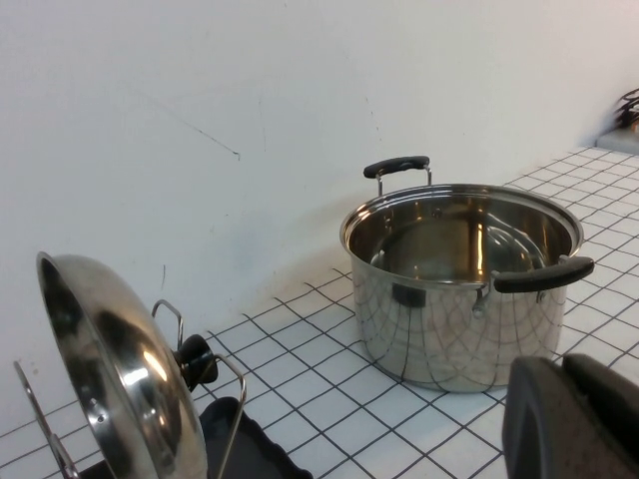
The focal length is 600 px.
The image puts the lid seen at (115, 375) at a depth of 13 in.
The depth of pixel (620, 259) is 30 in.
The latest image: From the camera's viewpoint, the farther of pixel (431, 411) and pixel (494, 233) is pixel (494, 233).
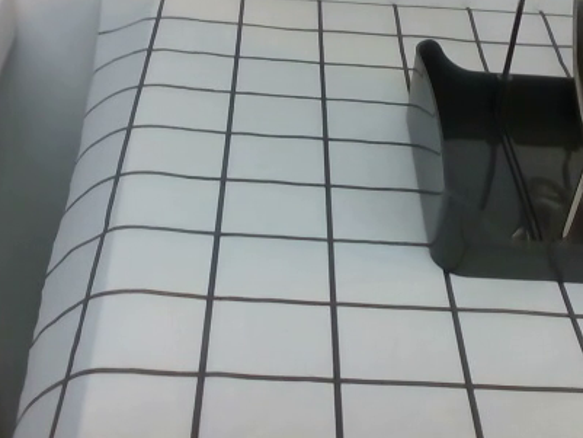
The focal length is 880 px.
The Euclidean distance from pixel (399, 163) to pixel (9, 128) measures 13 in.
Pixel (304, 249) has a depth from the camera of 16 in.
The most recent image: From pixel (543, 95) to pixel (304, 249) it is 7 in.
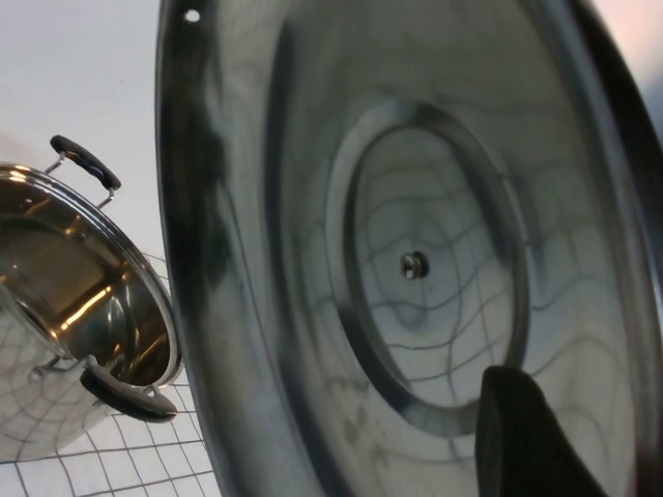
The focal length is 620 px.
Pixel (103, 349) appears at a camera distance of 23 in.
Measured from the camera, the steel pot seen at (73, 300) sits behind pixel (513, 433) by 21 in.
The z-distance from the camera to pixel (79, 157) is 25 in.
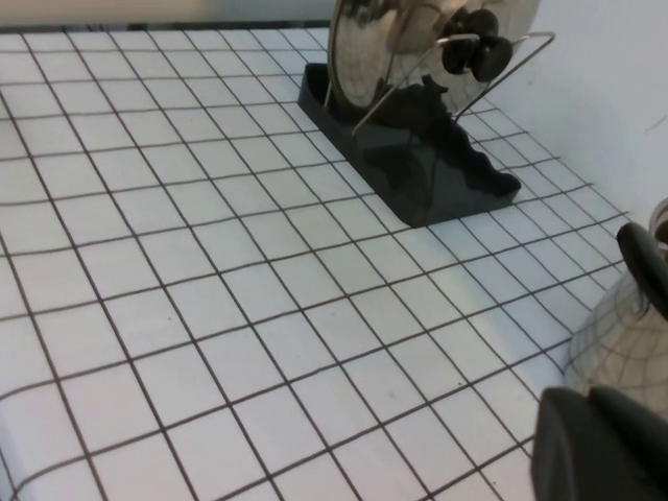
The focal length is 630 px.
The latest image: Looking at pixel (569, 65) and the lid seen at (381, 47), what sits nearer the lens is the lid seen at (381, 47).
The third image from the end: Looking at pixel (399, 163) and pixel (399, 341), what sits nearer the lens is pixel (399, 341).
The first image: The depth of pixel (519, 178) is 41 in.
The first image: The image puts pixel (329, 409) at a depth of 23 in.
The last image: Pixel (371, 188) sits 23 in from the camera.
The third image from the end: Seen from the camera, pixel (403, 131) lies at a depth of 19 in.
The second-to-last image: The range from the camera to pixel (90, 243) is 24 in.
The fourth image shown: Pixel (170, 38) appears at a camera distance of 26 in.
